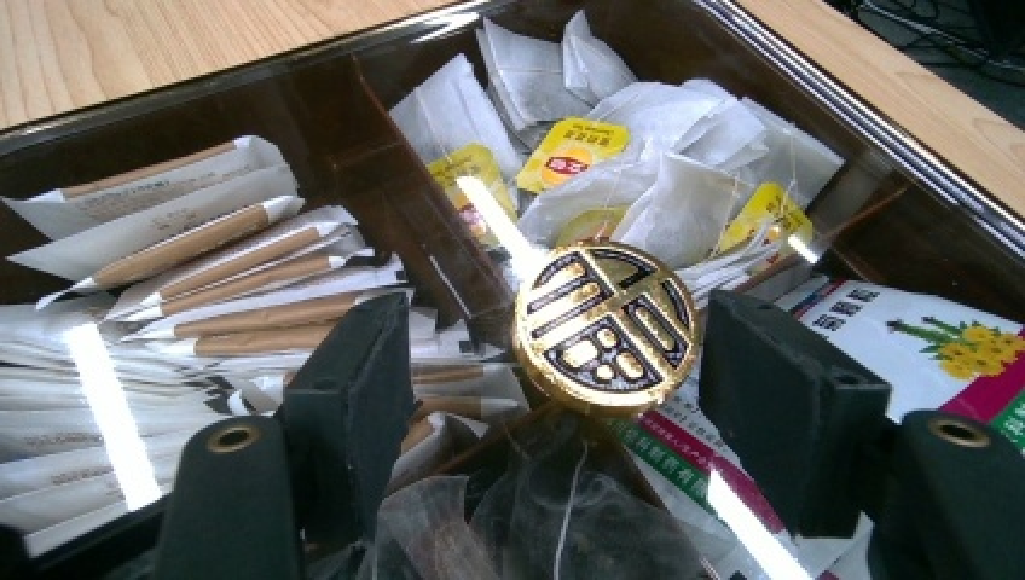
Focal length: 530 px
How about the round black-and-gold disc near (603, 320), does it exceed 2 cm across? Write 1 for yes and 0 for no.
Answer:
1
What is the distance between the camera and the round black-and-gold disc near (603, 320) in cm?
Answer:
9.1 cm
